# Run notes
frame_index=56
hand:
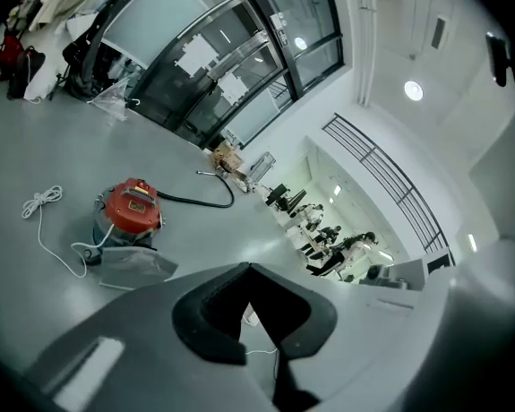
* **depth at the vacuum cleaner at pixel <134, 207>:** 0.39 metres.
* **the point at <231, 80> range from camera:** 1.85 metres.
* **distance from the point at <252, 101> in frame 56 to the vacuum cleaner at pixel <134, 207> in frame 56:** 3.15 metres.
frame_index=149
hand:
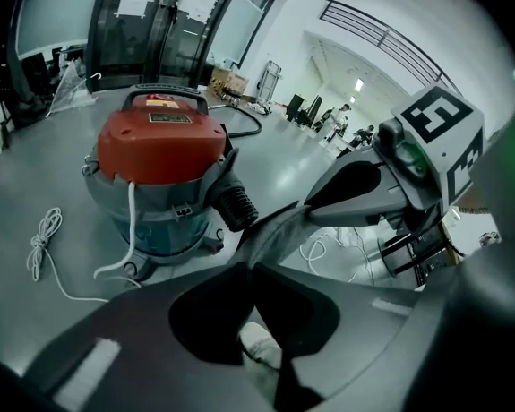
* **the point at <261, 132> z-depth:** 1.64 metres.
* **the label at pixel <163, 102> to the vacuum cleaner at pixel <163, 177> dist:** 0.18 metres.
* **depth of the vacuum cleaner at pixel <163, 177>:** 0.15 metres.
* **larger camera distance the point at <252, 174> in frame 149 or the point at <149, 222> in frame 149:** The point at <252, 174> in frame 149.
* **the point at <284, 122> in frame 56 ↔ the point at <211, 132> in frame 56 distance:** 1.88 metres.
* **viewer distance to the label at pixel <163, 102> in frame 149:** 0.19 metres.
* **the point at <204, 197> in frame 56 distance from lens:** 1.67 metres.
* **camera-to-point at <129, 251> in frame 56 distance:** 0.33 metres.
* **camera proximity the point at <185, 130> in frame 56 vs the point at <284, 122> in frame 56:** The point at <185, 130> in frame 56.
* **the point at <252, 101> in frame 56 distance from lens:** 2.51 metres.
